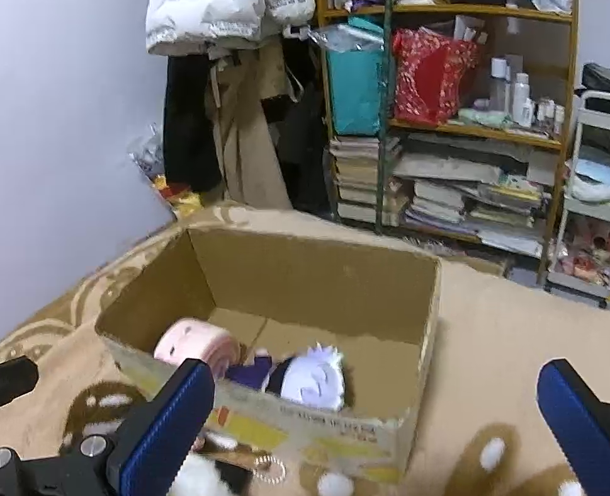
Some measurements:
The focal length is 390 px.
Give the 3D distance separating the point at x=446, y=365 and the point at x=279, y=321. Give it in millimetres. approx 172mm
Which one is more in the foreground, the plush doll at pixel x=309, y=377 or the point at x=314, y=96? It looks like the plush doll at pixel x=309, y=377 is nearer.
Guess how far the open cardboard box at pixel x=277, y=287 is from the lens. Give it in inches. Close to 14.4in.
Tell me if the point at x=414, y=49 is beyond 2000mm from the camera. no
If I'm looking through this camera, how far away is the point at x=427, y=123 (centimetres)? 94.1cm or so.
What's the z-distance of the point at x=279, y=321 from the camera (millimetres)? About 396mm.
